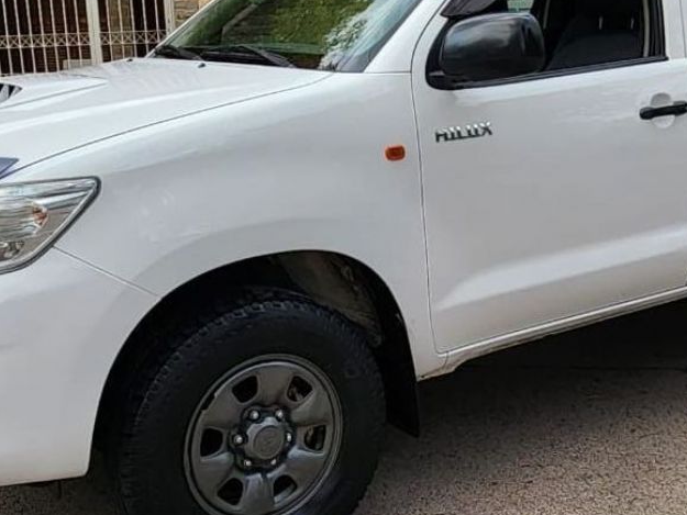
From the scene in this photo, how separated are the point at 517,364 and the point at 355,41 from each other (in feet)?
6.79

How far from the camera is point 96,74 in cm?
360

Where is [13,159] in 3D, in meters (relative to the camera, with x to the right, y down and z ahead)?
(-0.82, -0.25, 2.57)

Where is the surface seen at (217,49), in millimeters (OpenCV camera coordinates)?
(-450, -746, 3613)

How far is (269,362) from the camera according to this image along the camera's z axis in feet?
9.45

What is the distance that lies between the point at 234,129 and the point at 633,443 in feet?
6.59

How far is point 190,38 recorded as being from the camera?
3.97 metres

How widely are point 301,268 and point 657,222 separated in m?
1.31

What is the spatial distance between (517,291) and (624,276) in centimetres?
48

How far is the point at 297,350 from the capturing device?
2.90 m

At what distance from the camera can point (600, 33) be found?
3566 millimetres

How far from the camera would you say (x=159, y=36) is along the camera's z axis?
11332 mm

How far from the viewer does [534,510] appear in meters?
3.32

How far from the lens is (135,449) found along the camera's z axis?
2711mm

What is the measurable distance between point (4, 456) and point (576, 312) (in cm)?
188

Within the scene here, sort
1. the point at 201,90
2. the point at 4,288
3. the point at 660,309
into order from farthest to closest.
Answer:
the point at 660,309 > the point at 201,90 > the point at 4,288

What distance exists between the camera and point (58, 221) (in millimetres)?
2534

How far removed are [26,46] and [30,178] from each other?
938 cm

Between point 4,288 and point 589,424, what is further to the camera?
point 589,424

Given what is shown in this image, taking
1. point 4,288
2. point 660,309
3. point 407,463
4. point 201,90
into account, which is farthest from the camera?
point 660,309

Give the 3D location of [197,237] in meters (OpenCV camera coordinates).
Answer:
(-0.38, -0.05, 2.69)

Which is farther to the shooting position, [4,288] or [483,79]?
[483,79]

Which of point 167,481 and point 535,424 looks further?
point 535,424
